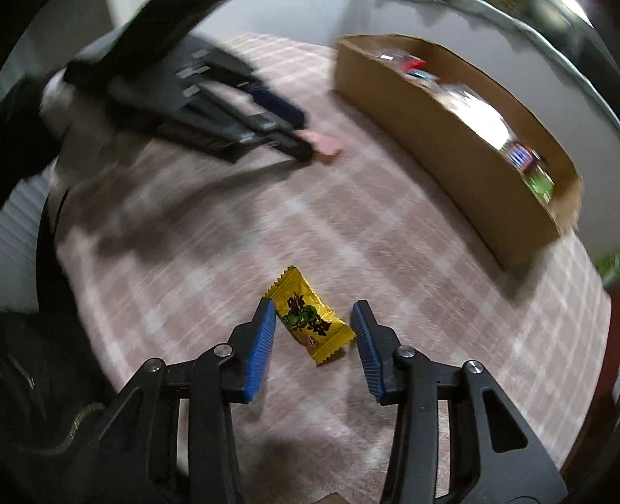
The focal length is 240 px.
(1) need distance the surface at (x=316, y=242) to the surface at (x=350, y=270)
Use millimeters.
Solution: 26 mm
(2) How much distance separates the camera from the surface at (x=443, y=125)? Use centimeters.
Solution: 12.7 cm
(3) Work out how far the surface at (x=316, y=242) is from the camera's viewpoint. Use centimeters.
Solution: 14.4 cm
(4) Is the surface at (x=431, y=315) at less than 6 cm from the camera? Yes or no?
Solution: no
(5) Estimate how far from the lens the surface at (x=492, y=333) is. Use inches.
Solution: 4.7 in
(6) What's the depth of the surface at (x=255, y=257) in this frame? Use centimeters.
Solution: 13.8 cm
